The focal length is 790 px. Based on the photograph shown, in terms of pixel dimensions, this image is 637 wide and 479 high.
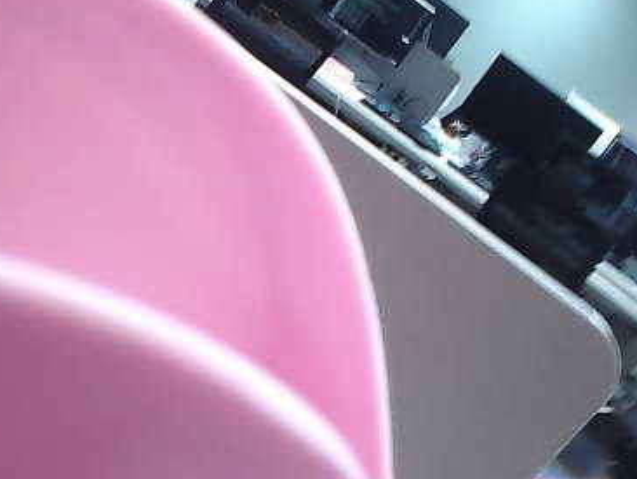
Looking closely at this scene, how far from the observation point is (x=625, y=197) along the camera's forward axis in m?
2.848

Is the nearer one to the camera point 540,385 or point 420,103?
point 540,385

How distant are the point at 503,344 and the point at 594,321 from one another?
0.168 feet

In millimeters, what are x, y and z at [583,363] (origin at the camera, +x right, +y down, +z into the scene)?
(150, 70, 444)

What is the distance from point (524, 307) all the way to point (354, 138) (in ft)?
0.443

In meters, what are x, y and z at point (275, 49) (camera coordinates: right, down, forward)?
(-0.144, -0.641, 2.660)

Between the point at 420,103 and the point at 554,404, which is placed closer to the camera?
the point at 554,404

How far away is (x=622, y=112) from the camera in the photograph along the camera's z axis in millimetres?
5181

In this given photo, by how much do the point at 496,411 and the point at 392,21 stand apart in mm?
3229

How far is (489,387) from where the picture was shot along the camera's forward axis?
1.507 ft

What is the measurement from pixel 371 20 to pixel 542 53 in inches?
90.58

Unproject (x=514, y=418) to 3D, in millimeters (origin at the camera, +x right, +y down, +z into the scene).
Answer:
(114, 104, 462)

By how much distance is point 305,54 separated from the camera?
8.863ft

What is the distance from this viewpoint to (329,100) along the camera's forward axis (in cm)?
308.1

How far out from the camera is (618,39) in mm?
5225

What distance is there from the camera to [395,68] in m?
3.501

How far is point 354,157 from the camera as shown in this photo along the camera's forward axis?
1.438ft

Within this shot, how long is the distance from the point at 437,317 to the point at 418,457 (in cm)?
8.9

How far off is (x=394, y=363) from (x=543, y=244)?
95.18 inches

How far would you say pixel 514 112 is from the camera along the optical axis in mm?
3055
